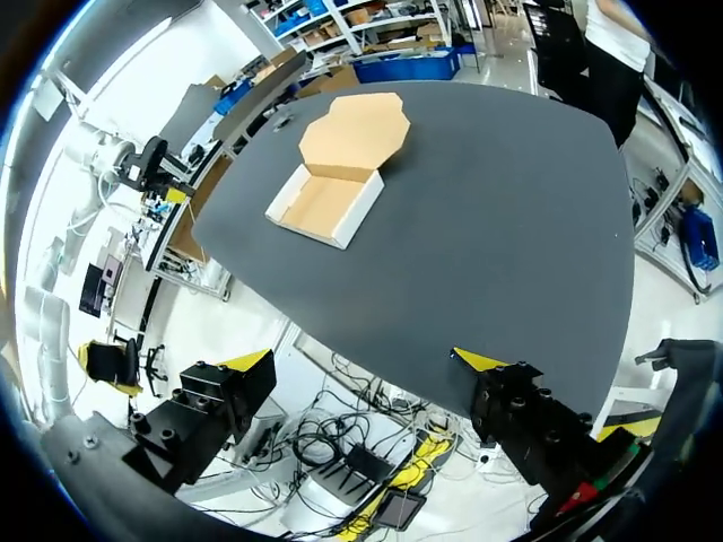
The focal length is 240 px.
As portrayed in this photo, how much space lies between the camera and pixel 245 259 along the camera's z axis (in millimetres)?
493

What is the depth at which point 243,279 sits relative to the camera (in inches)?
18.60

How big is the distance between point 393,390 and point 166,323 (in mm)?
2716

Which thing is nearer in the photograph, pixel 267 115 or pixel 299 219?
pixel 299 219

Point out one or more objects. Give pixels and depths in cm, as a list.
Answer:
- box (327,206): 44.3 cm

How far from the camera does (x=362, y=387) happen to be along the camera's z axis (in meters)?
0.997

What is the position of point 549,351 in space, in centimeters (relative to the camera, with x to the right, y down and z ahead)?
(22.8, 9.9, 21.3)

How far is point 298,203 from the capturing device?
0.483 m

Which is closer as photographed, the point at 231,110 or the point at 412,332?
the point at 412,332

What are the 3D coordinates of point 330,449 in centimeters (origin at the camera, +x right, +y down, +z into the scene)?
(-14.8, 80.1, 84.0)

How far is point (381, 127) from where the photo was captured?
14.91 inches

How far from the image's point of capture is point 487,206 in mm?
313

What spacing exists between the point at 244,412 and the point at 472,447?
104.7cm

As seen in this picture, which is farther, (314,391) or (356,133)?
(314,391)

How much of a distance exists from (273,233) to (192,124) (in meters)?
2.956

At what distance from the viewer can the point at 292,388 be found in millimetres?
1059

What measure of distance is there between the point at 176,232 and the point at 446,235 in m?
1.701

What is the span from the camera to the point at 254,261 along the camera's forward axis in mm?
474
